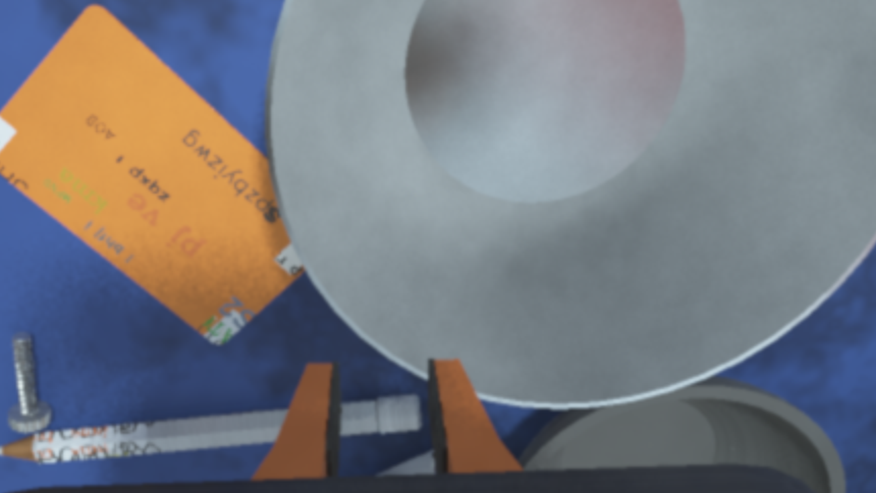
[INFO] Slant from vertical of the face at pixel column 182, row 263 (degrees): 90°
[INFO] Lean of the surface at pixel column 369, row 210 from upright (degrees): 28°
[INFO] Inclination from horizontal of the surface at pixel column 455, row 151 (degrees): 0°
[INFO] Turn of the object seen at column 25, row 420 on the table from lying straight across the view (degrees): 81°
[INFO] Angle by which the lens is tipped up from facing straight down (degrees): 26°
